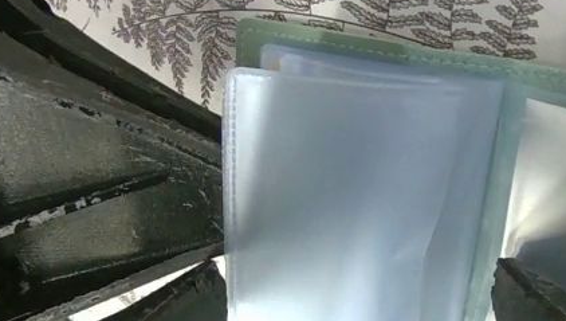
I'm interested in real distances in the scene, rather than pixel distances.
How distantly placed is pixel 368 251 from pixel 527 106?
0.169ft

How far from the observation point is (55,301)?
139mm

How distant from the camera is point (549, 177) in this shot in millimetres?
129

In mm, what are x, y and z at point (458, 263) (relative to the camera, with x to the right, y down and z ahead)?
(46, 27, 146)

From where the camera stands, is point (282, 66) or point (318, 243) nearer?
point (318, 243)

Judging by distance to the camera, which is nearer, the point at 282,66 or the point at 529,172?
the point at 529,172

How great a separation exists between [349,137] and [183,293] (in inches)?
1.94

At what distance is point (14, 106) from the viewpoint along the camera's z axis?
129 millimetres

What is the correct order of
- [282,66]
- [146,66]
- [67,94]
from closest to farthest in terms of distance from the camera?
[67,94] < [282,66] < [146,66]

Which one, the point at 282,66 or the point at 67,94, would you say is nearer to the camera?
the point at 67,94

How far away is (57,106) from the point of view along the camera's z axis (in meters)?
0.13

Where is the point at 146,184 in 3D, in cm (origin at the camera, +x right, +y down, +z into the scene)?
(-3.0, 0.6, 13.7)

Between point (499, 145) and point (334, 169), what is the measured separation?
0.04 m

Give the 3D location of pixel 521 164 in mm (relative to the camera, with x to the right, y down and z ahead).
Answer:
(57, 1, 134)

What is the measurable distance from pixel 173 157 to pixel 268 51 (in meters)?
0.05

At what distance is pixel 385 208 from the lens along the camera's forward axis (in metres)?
0.14

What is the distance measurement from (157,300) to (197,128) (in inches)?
2.02

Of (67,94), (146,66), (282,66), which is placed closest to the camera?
(67,94)

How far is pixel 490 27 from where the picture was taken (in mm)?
137

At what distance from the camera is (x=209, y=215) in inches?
5.58

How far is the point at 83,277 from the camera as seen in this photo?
0.472 ft

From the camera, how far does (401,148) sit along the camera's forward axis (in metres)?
0.13

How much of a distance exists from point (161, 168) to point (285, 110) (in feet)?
0.10
